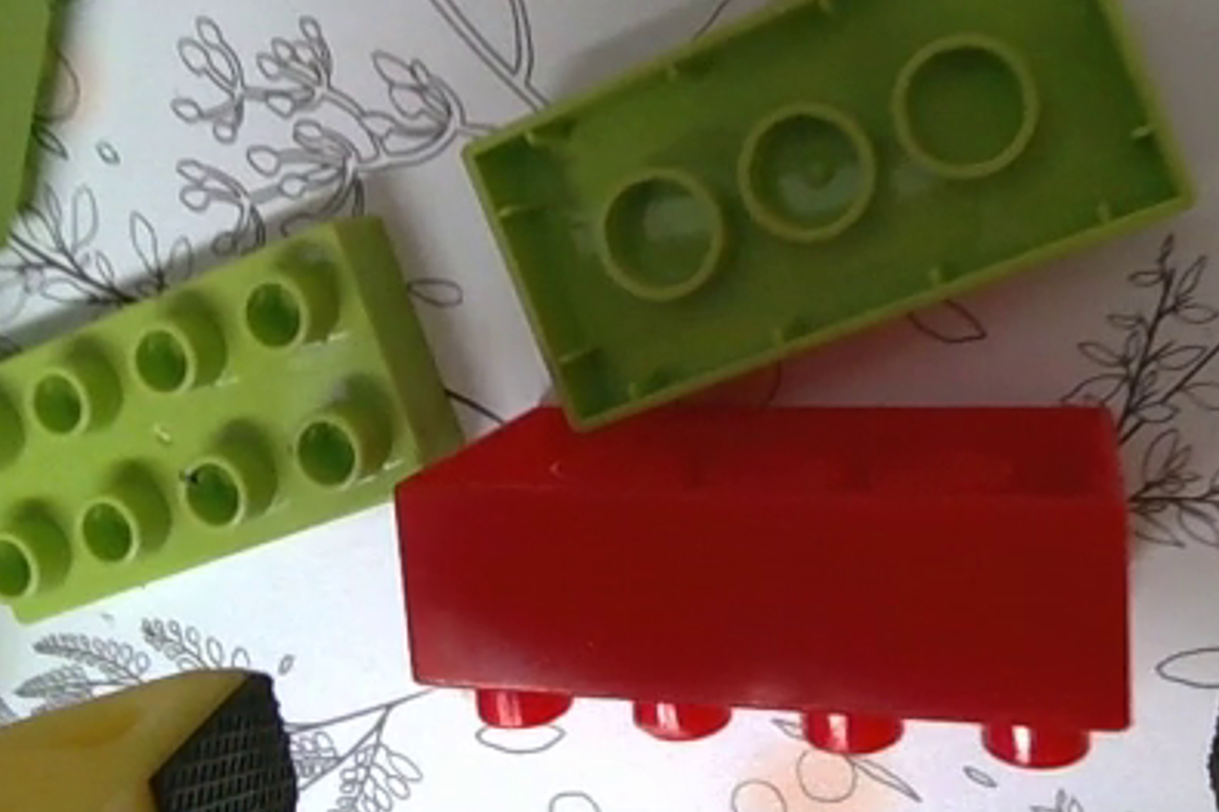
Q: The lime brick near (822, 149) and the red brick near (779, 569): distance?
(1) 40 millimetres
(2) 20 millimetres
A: 1
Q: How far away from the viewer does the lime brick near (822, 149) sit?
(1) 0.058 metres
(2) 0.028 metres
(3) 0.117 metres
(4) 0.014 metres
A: 3
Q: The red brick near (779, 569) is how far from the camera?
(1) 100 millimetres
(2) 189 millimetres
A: 1
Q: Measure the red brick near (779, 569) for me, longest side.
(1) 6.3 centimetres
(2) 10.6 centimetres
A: 1
